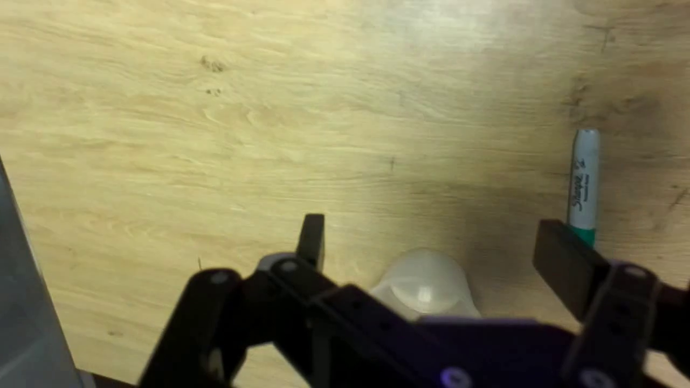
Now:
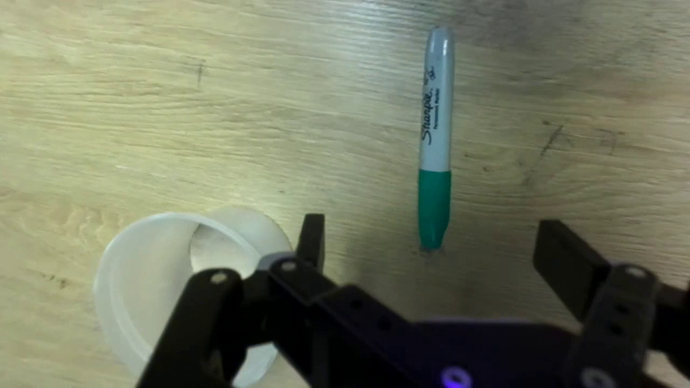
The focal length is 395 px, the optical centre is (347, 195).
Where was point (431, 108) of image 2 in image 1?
[582, 186]
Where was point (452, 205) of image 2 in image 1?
[594, 244]
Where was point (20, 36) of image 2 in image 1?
[256, 145]
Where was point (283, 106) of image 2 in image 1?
[457, 182]
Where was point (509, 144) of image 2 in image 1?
[642, 201]
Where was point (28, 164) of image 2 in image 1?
[267, 225]
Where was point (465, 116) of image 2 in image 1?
[605, 184]
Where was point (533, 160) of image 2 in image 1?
[663, 211]
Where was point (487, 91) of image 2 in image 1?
[624, 166]
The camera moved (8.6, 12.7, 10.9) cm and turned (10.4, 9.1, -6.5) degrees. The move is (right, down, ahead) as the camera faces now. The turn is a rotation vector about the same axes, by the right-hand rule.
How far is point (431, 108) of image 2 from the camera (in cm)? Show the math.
Match in image 1: (582, 186)
Lens distortion: small
With the camera's turn undone = (582, 186) rotated by (-10.4, -9.1, 6.5) degrees = (503, 278)
Shift in y = 278 - 108 = 170 px
Pixels from centre = 278 - 195 = 83 px
Depth = (focal length · move down - pixels from centre · move ahead) / shift = (395 · 12.7 - 83 · 10.9) / 170 = (5016.5 - 904.7) / 170 = 4111.8 / 170 = 24.2 cm
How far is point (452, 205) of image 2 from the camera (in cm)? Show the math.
Match in image 1: (594, 244)
Lens distortion: small
With the camera's turn undone = (594, 244) rotated by (-10.4, -9.1, 6.5) degrees = (512, 336)
Shift in y = 336 - 205 = 131 px
Pixels from centre = 336 - 195 = 141 px
Depth = (focal length · move down - pixels from centre · move ahead) / shift = (395 · 12.7 - 141 · 10.9) / 131 = (5016.5 - 1536.9) / 131 = 3479.6 / 131 = 26.6 cm
